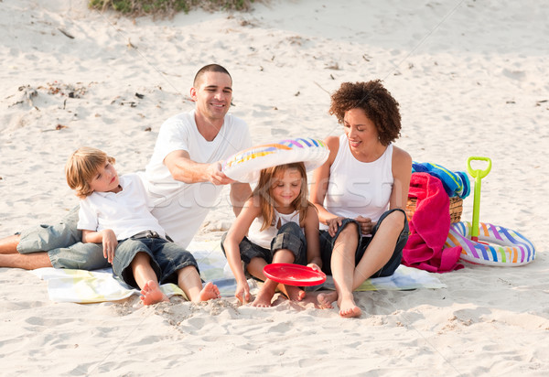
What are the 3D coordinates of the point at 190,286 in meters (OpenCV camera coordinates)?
(-0.46, 0.54, 6.94)

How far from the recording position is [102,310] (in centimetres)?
650

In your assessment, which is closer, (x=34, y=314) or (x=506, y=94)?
(x=34, y=314)

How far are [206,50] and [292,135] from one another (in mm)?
5034

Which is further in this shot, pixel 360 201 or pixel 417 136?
pixel 417 136

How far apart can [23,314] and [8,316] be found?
0.27ft

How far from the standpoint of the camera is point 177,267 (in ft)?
23.3

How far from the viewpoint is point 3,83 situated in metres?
16.5

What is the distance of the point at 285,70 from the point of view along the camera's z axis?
19078mm

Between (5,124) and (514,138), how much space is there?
6.27 meters

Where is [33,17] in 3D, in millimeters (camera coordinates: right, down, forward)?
(-3825, -2707, 20000)

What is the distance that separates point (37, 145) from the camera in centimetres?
1415

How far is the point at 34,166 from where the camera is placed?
12883mm

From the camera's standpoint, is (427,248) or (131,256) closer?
(131,256)

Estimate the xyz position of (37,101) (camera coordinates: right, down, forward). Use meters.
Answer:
(-2.95, -1.09, 15.66)

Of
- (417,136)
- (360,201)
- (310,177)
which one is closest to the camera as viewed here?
(360,201)

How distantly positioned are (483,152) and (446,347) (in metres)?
9.56

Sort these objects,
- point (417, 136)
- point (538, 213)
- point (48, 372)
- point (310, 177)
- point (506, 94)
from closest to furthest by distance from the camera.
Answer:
point (48, 372), point (538, 213), point (310, 177), point (417, 136), point (506, 94)

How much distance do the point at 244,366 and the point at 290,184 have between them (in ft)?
7.26

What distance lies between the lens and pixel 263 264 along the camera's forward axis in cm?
742

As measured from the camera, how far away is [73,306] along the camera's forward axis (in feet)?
21.6

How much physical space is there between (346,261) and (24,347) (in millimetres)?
2158

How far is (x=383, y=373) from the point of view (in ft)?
16.7
